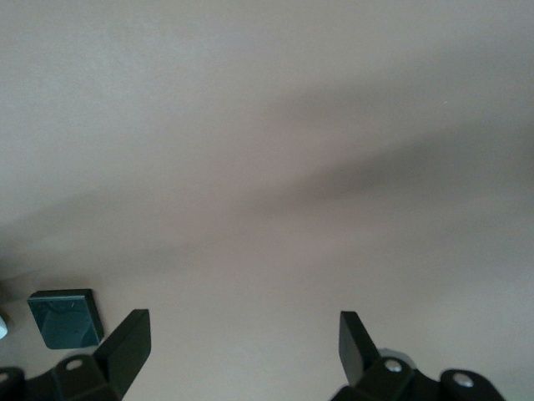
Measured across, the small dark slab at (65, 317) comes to 7.7 centimeters.
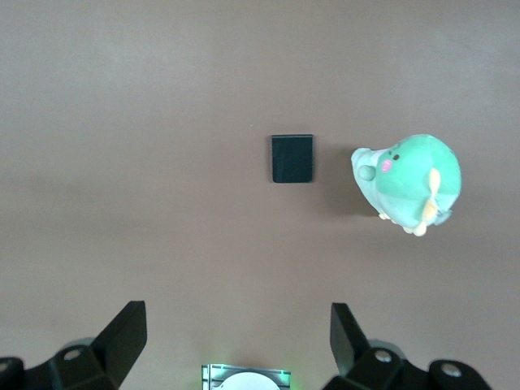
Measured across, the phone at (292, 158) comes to 7.5 centimeters.
